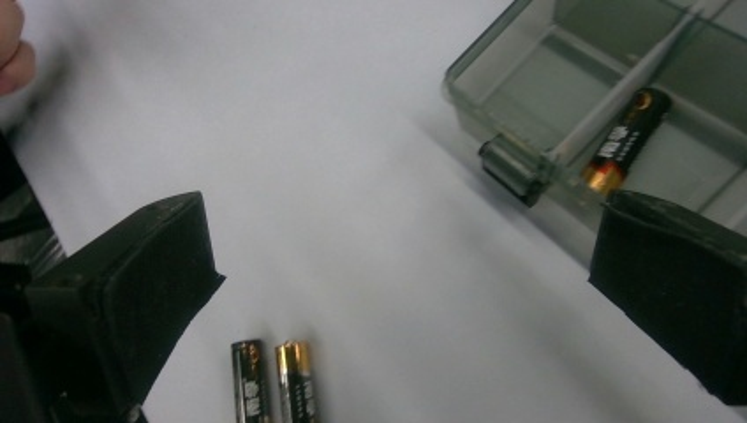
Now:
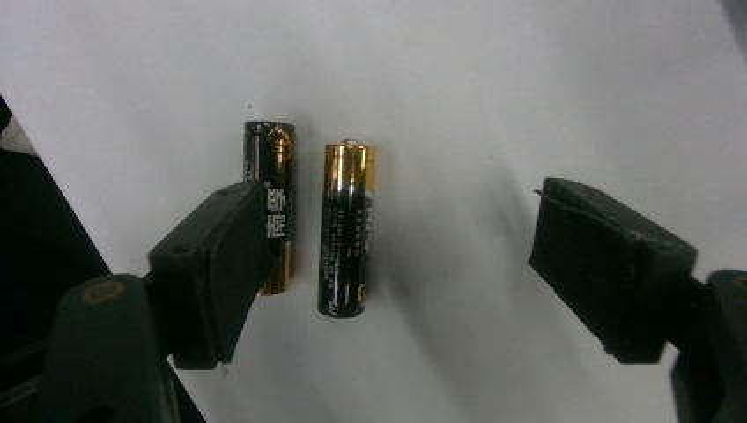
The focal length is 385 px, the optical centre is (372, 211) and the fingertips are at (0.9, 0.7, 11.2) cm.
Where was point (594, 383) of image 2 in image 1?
out of view
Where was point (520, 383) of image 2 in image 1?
out of view
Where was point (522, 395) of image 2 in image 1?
out of view
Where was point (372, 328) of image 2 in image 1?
out of view
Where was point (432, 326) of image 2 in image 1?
out of view
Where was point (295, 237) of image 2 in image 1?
[270, 412]
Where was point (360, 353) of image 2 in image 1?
out of view
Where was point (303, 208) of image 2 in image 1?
[272, 392]
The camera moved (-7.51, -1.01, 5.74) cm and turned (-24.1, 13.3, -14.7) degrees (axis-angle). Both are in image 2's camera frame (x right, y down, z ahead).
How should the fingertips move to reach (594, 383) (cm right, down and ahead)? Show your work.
In image 1: out of view, so can't triangulate
Depth ≈ 12.1 cm
Right of the camera ≈ 7.1 cm
Down from the camera ≈ 5.5 cm
From the fingertips = (right, down, depth) - fingertips = (7.1, 5.5, 12.1) - (0.9, 0.7, 11.2) = (6.2, 4.8, 0.9) cm
Would closing now pinch that exact spot? no
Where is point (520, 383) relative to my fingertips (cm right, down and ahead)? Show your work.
In image 1: out of view, so can't triangulate
Depth ≈ 12.2 cm
Right of the camera = (x - centre x) × depth / focal length = (520 - 372) × 12.2 / 385 = 4.7 cm
Down from the camera = (y - centre y) × depth / focal length = (383 - 211) × 12.2 / 385 = 5.5 cm
From the fingertips = (right, down, depth) - fingertips = (4.7, 5.5, 12.2) - (0.9, 0.7, 11.2) = (3.8, 4.8, 1.0) cm
Would closing now pinch that exact spot? no
